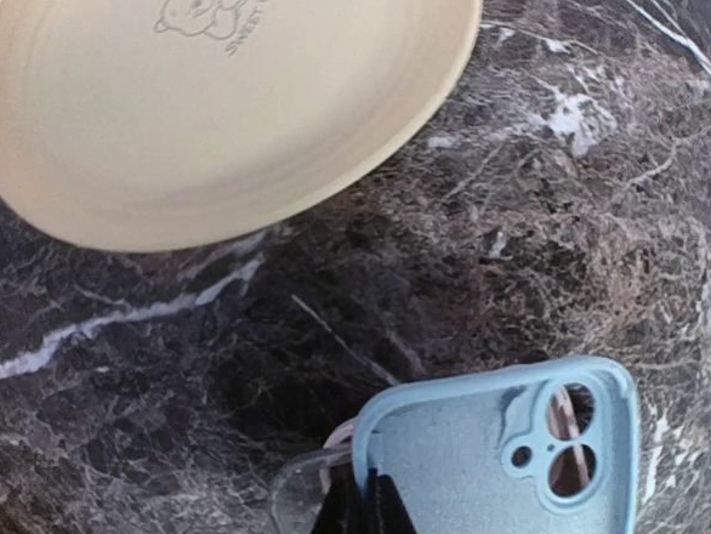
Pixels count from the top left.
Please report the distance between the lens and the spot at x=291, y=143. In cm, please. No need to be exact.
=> About 13 centimeters
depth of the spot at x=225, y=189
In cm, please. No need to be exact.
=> About 12 centimeters
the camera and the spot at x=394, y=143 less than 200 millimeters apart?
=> Yes
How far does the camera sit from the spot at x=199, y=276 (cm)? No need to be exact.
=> About 13 centimeters
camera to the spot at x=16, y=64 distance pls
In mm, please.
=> About 120 millimeters
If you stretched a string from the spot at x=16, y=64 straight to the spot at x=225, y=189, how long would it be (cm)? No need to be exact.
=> About 12 centimeters
